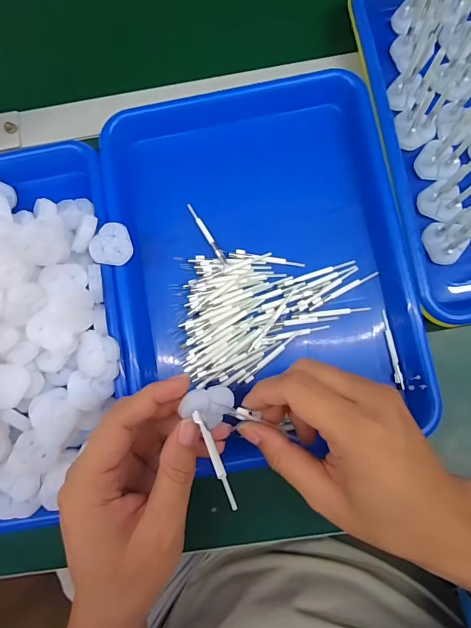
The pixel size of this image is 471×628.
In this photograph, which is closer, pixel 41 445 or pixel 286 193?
pixel 41 445

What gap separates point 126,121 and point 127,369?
0.747 ft

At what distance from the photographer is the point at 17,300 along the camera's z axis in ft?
0.967

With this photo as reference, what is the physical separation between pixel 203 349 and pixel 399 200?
0.210 m

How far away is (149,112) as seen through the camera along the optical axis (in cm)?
34.5

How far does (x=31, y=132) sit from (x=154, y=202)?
155mm

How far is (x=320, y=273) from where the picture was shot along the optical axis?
0.333 metres

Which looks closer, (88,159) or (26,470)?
(26,470)

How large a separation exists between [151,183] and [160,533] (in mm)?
295

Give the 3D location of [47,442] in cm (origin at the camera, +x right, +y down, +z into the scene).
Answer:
(-15.4, 10.5, 30.3)

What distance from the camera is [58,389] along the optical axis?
0.316 m

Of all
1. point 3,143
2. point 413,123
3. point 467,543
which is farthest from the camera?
point 3,143

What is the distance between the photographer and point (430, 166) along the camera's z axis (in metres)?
0.329

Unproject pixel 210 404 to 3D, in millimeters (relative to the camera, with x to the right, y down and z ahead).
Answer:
(-16, 61, 247)

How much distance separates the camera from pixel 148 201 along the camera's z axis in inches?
13.99

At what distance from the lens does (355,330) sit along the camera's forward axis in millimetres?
329

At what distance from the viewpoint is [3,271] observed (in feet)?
0.928

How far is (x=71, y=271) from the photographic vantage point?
1.031 feet

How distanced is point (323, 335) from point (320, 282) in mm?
47

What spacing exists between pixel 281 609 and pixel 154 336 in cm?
25.5

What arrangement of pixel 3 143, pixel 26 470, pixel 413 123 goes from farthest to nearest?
pixel 3 143
pixel 413 123
pixel 26 470

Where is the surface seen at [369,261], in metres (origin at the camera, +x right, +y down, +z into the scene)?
(0.121, -0.048, 0.334)

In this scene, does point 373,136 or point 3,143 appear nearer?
point 373,136
